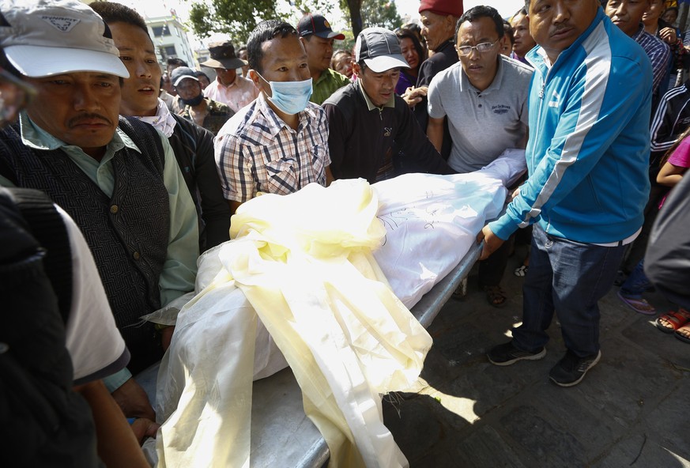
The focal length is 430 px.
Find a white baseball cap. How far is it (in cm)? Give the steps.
Position in the image: (379, 50)
Endpoints: (357, 35), (409, 67)
Span in the image = √((409 − 357)² + (67 − 35)²) = 61 px
True span ≈ 24.6 cm
Depth = focal length × true span / span in the image = 430 × 24.6 / 61 = 173.4 cm
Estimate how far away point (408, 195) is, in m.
1.44
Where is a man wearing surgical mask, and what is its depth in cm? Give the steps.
Position in the image: (273, 124)
Endpoints: (265, 192), (286, 23)
Span in the image = √((286 − 265)² + (192 − 23)²) = 170 px
True span ≈ 58.1 cm
Depth = focal length × true span / span in the image = 430 × 58.1 / 170 = 147.0 cm
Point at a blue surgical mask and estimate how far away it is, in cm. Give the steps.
Position in the image: (290, 95)
Endpoints: (267, 96), (311, 96)
Span in the image = 311 − 267 = 44 px
True span ≈ 14.8 cm
Depth = focal length × true span / span in the image = 430 × 14.8 / 44 = 144.6 cm
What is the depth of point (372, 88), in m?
1.73
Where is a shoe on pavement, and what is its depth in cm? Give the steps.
Position in the image: (512, 354)
Endpoints: (486, 355), (545, 353)
Span in the image = √((545 − 486)² + (355 − 353)²) = 59 px
True span ≈ 23.9 cm
Depth = focal length × true span / span in the image = 430 × 23.9 / 59 = 174.2 cm
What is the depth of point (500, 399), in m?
1.57
